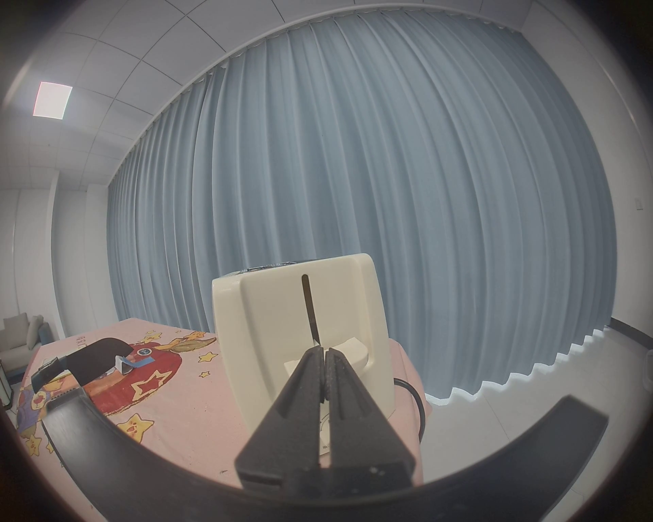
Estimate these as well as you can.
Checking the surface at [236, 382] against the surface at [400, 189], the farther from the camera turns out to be the surface at [400, 189].
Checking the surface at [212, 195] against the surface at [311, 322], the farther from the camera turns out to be the surface at [212, 195].
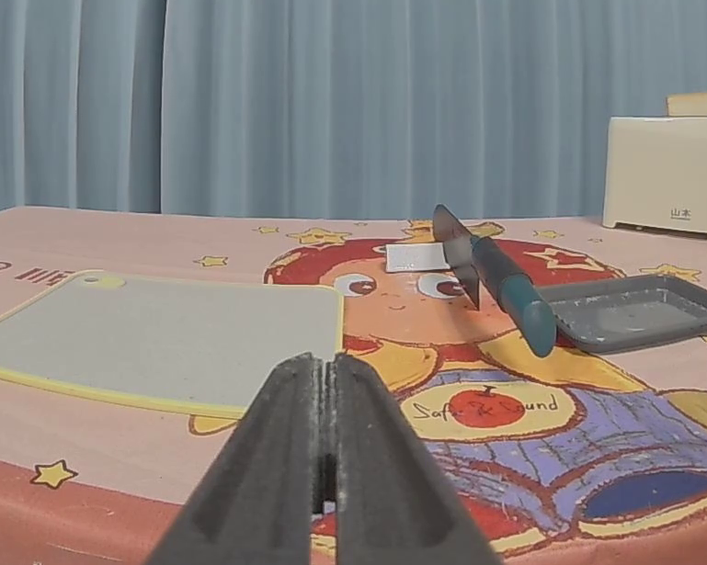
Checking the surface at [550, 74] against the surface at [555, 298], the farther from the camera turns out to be the surface at [550, 74].
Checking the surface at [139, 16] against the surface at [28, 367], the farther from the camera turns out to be the surface at [139, 16].
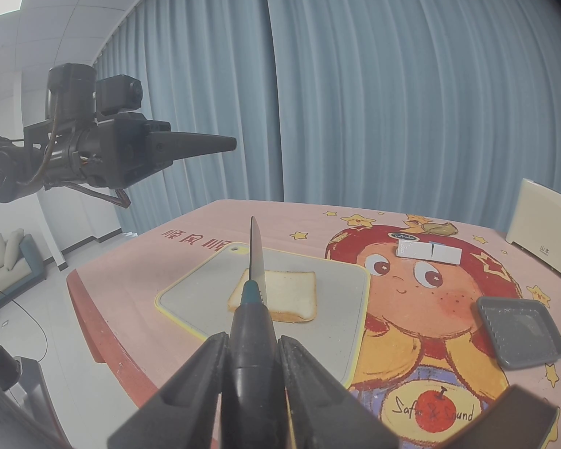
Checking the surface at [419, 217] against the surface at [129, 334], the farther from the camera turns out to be the surface at [419, 217].
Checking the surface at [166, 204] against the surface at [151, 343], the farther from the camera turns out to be the surface at [166, 204].
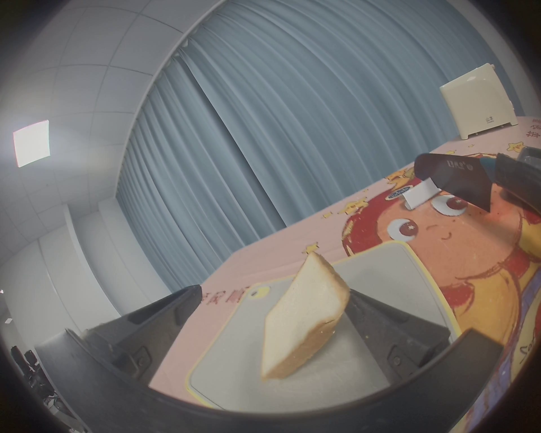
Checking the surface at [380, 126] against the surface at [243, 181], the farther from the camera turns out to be the surface at [243, 181].
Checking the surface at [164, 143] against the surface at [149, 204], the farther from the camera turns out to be the surface at [149, 204].
